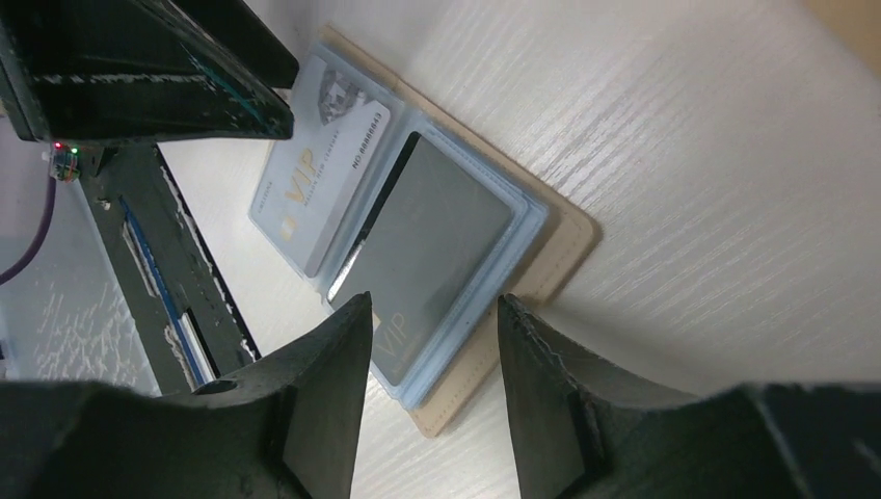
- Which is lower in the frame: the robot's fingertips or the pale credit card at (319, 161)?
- the robot's fingertips
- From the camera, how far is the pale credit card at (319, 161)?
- 0.204 meters
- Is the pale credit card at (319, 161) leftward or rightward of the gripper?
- left
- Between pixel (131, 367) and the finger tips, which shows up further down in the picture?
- pixel (131, 367)
